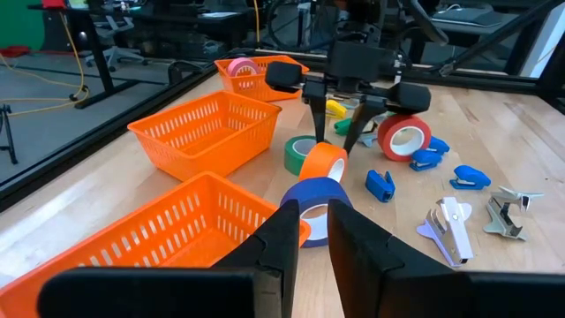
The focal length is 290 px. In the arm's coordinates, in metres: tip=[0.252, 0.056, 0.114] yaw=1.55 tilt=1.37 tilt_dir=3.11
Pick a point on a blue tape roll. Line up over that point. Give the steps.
Blue tape roll: at (314, 190)
Going straight down, the gripper lands: below the picture
Offset right in the picture ≈ 0.018 m
Offset up in the picture ≈ 0.102 m
Picture right, in the arm's axes = (cos(yaw), sin(yaw)) = (cos(1.55), sin(1.55)) = (0.021, 1.000)
Picture up, in the arm's axes = (-sin(yaw), cos(yaw)) = (-1.000, 0.021)
Move = offset right × picture right + offset up × picture up = 0.018 × (0.021, 1.000) + 0.102 × (-1.000, 0.021) = (-0.102, 0.020) m
Target = tip + move = (0.252, 0.056) + (-0.102, 0.020) = (0.150, 0.076) m
Length of the move = √((-0.102)² + 0.020²) = 0.104 m
Already lined up (within 0.02 m)? 0.104 ≥ 0.02, so no
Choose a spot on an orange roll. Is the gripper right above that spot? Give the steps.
Orange roll: at (327, 158)
Going straight down, the gripper lands: below the picture
Offset right in the picture ≈ 0.034 m
Offset up in the picture ≈ 0.154 m
Picture right, in the arm's axes = (cos(yaw), sin(yaw)) = (cos(1.55), sin(1.55)) = (0.021, 1.000)
Picture up, in the arm's axes = (-sin(yaw), cos(yaw)) = (-1.000, 0.021)
Move = offset right × picture right + offset up × picture up = 0.034 × (0.021, 1.000) + 0.154 × (-1.000, 0.021) = (-0.153, 0.037) m
Target = tip + move = (0.252, 0.056) + (-0.153, 0.037) = (0.099, 0.093) m
Length of the move = √((-0.153)² + 0.037²) = 0.157 m
Lined up (within 0.02 m)? 0.157 ≥ 0.02, so no
